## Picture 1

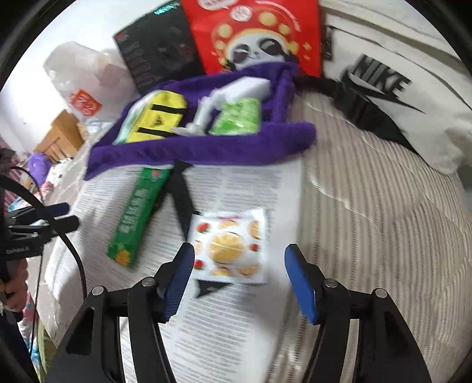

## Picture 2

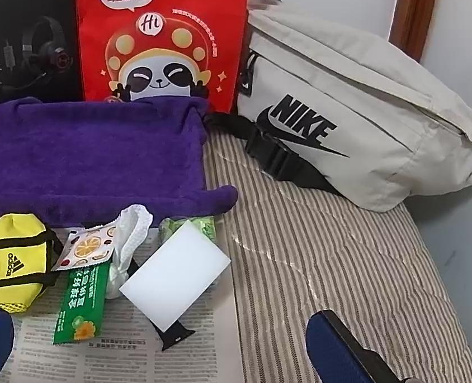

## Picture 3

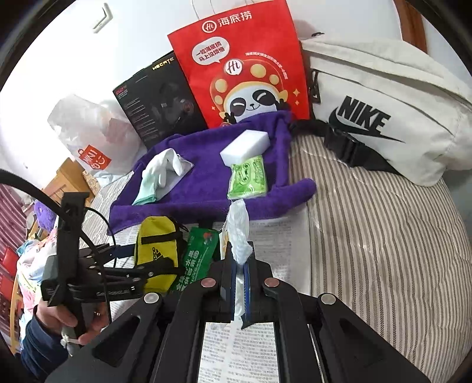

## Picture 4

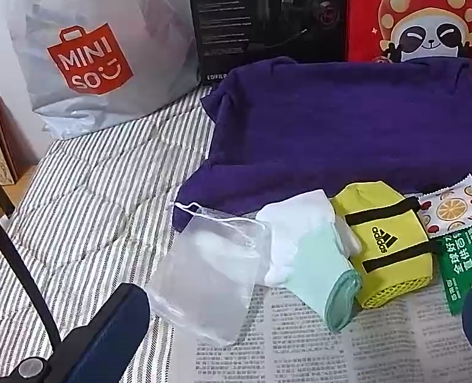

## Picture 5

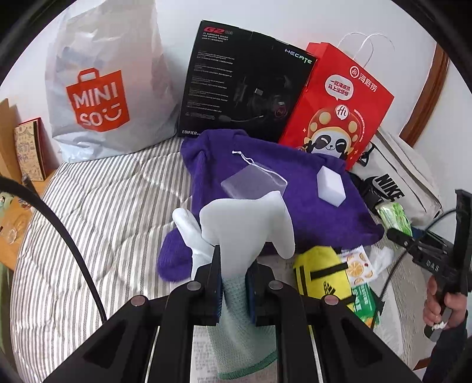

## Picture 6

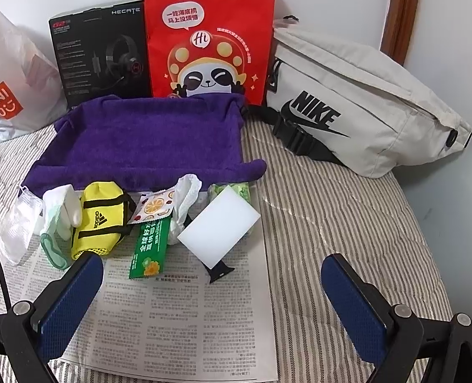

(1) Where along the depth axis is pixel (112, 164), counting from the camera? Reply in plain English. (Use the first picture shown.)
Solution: 25.2 centimetres, roughly.
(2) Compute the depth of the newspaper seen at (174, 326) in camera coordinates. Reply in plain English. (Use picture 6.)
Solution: 23.3 centimetres, roughly.
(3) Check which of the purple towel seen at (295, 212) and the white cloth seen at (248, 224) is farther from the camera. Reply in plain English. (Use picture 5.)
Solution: That's the purple towel.
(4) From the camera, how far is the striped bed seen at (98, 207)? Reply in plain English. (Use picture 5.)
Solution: About 19.6 centimetres from the camera.
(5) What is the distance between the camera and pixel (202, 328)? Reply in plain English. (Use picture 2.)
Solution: Depth: 28.2 centimetres.
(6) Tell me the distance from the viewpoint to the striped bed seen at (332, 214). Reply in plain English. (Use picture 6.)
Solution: 35.8 centimetres.
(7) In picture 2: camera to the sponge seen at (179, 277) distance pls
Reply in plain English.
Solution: 26.6 centimetres, roughly.
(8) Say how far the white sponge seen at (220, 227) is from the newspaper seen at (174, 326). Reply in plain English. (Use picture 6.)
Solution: ~11.8 centimetres
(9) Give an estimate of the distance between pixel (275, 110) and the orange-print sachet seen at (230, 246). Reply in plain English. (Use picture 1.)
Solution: About 15.2 centimetres, straight-line.
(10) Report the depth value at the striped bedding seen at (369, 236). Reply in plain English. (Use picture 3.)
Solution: 17.2 centimetres, roughly.
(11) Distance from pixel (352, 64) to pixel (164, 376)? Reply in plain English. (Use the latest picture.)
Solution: I'd say 48.5 centimetres.
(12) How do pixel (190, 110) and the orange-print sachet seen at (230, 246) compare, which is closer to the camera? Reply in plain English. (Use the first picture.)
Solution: The orange-print sachet seen at (230, 246) is the nearer one.
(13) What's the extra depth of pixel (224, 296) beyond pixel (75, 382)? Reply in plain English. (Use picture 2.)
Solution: 9.1 centimetres.
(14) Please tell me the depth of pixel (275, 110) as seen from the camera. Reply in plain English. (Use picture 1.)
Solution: Looks like 18.5 centimetres.
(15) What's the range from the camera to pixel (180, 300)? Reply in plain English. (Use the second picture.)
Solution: It's about 26.1 centimetres away.
